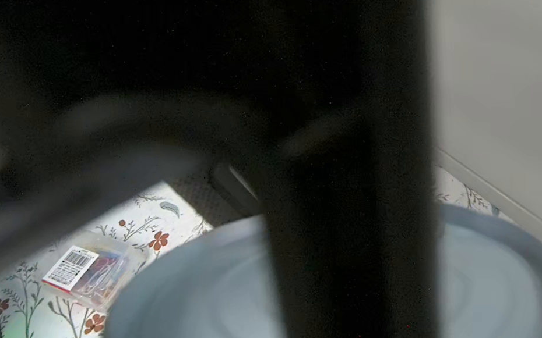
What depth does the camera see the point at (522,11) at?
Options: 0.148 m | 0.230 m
0.230 m
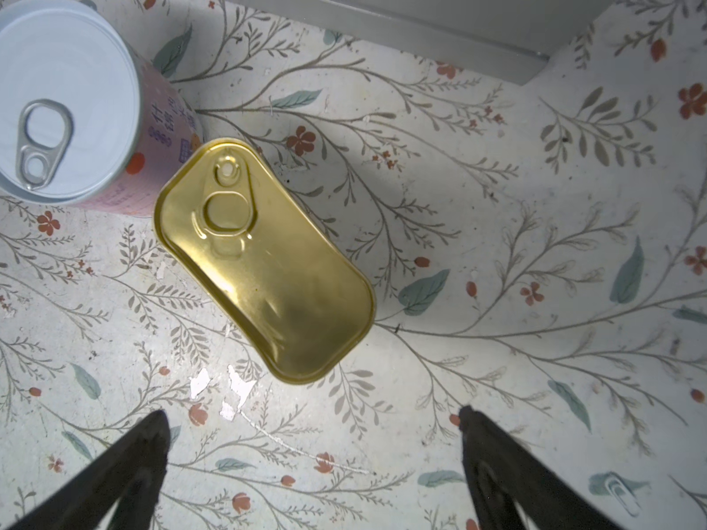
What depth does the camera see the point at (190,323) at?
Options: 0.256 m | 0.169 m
0.169 m
